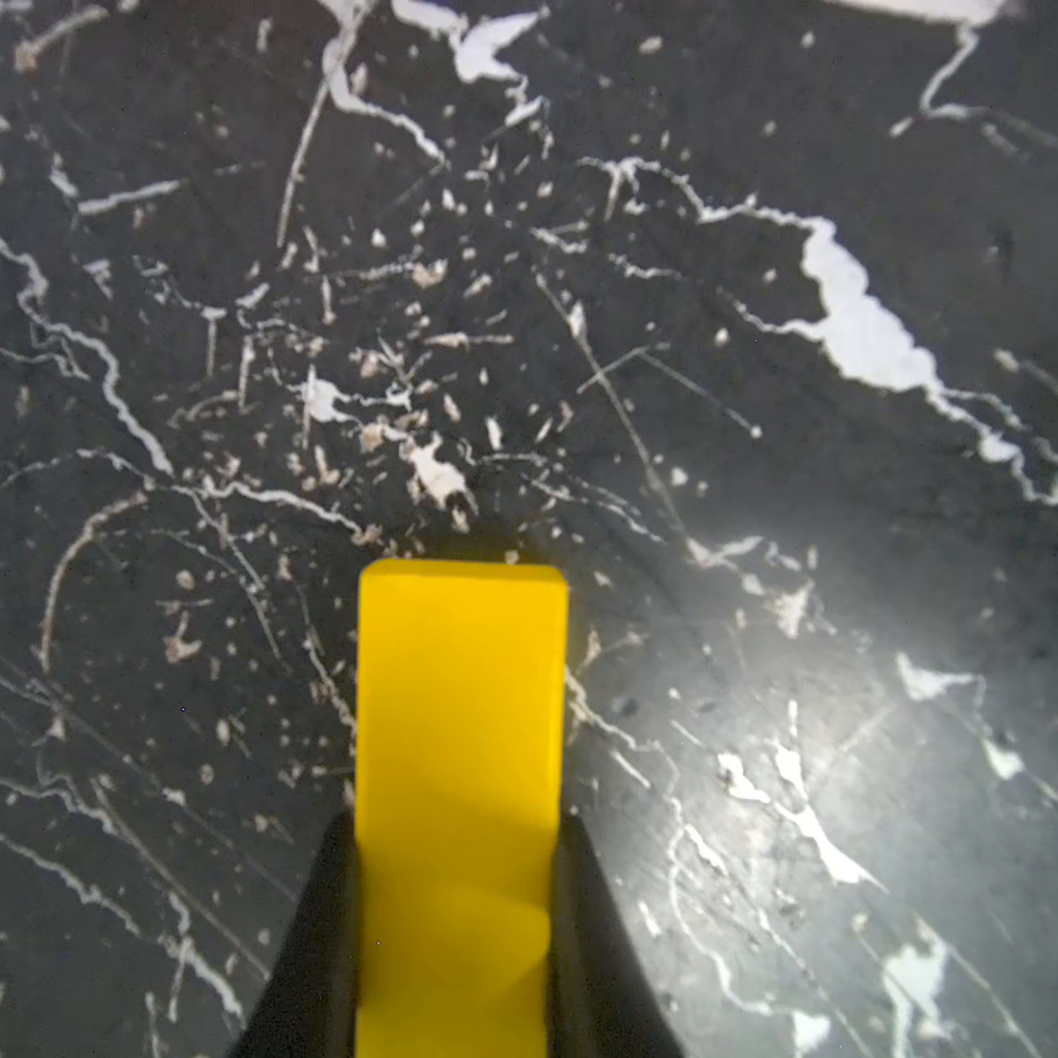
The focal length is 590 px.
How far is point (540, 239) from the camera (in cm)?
9.1
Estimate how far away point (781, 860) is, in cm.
9.6
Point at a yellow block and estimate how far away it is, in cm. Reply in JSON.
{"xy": [464, 626], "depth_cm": 7.9}
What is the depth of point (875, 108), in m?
0.087
